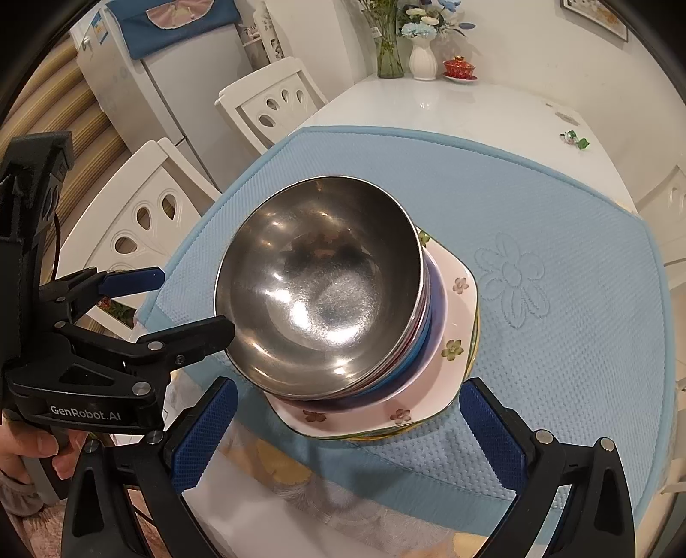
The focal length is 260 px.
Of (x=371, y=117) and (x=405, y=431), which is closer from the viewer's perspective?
(x=405, y=431)

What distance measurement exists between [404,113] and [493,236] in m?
0.384

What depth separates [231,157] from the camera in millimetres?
902

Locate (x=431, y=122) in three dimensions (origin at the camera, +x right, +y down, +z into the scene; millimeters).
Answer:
(168, -354, 409)

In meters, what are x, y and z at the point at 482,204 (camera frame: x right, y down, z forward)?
(0.167, -0.122, 0.276)

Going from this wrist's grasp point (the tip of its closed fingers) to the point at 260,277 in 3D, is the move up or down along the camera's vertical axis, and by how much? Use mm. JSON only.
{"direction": "up", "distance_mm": 55}

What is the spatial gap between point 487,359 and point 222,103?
646 mm

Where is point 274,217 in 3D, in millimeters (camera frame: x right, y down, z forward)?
(-50, -61, 174)

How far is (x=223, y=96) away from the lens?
394mm

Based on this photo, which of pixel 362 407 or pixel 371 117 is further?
pixel 371 117

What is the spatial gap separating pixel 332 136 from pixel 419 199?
248 mm

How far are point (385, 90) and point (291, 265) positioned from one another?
69.4 cm

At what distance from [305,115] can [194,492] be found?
84.4 cm

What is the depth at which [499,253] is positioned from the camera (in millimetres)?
242

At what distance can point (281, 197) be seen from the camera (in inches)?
6.72

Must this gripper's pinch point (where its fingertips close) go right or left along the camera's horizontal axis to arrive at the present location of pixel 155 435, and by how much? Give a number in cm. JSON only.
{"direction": "left", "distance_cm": 6.3}

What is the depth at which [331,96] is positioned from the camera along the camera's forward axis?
0.668 meters

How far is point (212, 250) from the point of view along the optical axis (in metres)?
0.333

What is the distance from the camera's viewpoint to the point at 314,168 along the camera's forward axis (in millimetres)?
374

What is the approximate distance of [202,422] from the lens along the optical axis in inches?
3.03

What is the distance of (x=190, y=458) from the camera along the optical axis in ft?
0.211

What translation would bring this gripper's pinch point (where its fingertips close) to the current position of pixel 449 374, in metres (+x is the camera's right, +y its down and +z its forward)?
(0.067, 0.009, 0.030)

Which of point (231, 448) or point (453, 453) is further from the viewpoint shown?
point (231, 448)

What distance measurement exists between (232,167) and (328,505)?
3.789 feet

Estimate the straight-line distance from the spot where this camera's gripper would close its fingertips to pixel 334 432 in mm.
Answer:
59

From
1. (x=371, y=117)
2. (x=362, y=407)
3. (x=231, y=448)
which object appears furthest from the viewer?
(x=371, y=117)

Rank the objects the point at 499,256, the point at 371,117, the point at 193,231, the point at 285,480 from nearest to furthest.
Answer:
the point at 285,480, the point at 499,256, the point at 193,231, the point at 371,117
